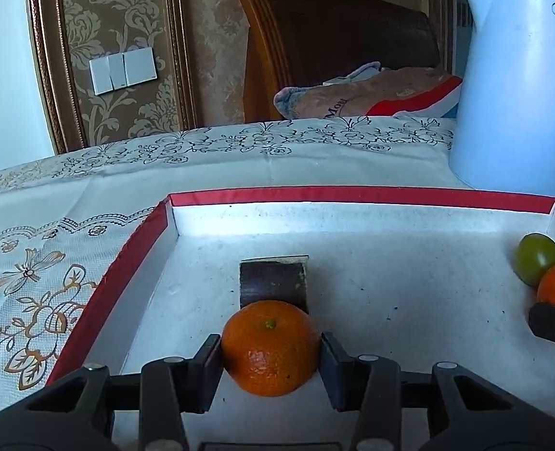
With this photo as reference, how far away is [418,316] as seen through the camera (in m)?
0.183

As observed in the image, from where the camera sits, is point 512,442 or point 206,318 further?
point 206,318

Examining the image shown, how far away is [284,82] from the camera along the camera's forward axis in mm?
1071

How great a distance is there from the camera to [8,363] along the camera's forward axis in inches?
6.22

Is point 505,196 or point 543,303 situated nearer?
point 543,303

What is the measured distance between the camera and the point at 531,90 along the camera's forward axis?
10.05 inches

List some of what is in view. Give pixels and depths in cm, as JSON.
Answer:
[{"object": "round orange mandarin", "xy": [270, 346], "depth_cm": 12.7}]

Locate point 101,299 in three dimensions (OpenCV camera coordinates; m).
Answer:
(-0.090, 0.037, 0.166)

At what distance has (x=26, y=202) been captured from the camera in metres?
0.355

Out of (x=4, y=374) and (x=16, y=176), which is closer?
(x=4, y=374)

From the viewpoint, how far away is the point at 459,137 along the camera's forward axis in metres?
0.342

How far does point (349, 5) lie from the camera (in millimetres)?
1329

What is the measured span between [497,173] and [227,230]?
10.31 inches

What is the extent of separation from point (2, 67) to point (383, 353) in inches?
34.41

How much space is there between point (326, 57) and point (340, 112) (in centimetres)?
42.5

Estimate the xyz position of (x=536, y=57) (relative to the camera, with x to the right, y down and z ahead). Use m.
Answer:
(0.235, -0.159, 0.239)

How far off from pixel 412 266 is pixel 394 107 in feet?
3.118

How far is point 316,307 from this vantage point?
7.68 inches
